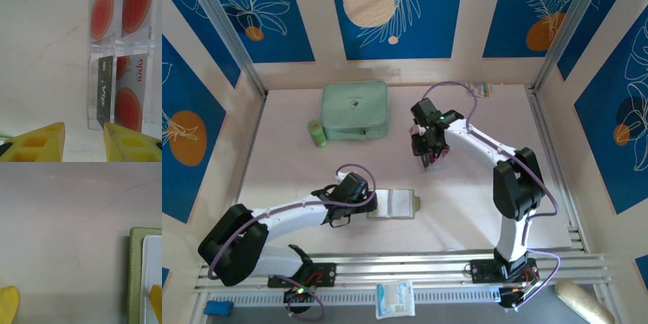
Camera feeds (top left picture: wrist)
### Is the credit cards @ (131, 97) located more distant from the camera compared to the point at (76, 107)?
nope

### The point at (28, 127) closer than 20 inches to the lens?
yep

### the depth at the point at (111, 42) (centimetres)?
about 14.7 centimetres

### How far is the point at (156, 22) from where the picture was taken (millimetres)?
about 167 millimetres

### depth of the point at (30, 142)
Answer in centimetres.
about 7.1 centimetres

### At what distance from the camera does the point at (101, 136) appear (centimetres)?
about 19.5 centimetres

